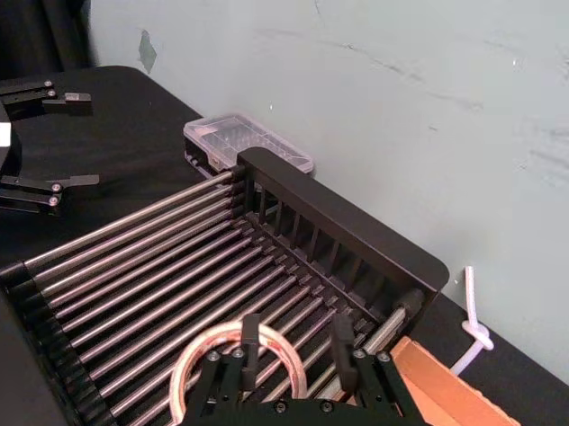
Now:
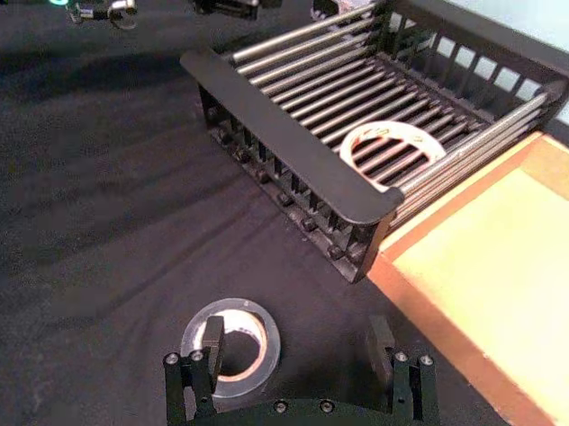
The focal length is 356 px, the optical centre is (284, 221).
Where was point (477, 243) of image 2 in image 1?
out of view
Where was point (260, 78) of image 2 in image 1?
[81, 272]
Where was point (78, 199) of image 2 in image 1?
out of view
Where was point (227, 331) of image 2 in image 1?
out of view
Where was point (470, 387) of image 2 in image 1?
out of view
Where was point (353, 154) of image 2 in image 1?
[194, 375]
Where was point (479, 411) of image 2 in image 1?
out of view
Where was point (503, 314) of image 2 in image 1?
out of view
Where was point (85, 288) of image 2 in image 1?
out of view
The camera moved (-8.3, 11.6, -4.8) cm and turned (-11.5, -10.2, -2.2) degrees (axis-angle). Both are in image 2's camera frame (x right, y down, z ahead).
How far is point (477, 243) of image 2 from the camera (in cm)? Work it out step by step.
In image 1: out of view, so can't triangulate
Estimated depth ≈ 27.8 cm
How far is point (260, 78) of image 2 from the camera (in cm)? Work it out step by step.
In image 1: (81, 272)
Lens distortion: small
With the camera's turn undone = (81, 272) rotated by (11.5, 10.2, 2.2) degrees = (159, 193)
Disparity in y = 193 - 78 = 115 px
Pixels from centre = 193 - 221 = -28 px
Depth = (focal length × move down - pixels from centre × move ahead) / disparity = (356 × 11.6 - (-28) × (-4.8)) / 115 = (4129.6 - 134.4) / 115 = 3995.2 / 115 = 34.7 cm
